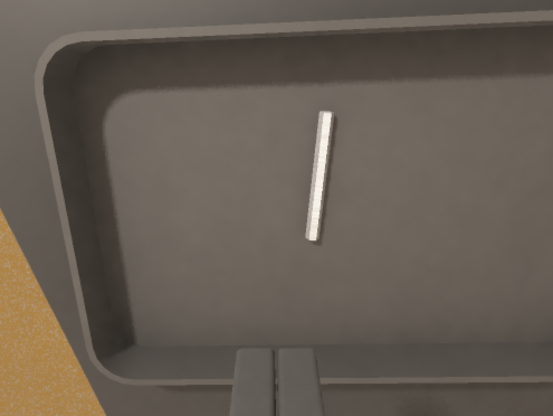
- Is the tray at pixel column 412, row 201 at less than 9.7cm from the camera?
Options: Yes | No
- No
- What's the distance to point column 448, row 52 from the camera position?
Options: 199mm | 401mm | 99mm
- 199mm
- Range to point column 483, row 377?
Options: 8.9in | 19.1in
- 8.9in
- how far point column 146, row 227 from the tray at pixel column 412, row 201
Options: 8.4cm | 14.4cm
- 14.4cm
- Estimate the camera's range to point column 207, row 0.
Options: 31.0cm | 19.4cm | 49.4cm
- 19.4cm
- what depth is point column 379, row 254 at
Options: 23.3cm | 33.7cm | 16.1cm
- 23.3cm
